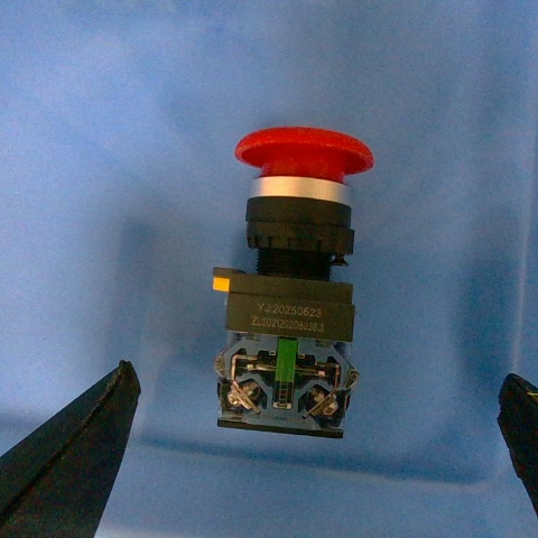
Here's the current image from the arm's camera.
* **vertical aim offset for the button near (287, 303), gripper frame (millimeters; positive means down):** -9
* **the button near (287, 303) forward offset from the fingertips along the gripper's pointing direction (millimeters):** 14
